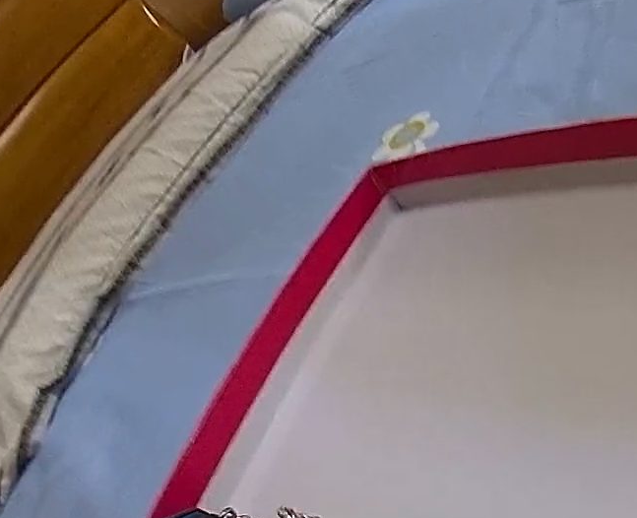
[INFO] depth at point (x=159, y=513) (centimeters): 21.6
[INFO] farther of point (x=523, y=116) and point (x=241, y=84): point (x=241, y=84)
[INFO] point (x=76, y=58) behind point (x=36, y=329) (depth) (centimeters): 40.3
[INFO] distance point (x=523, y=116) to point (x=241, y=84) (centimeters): 41.1
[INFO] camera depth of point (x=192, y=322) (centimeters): 38.4
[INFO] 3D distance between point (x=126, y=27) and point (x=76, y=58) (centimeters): 10.3
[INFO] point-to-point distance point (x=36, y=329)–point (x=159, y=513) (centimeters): 35.5
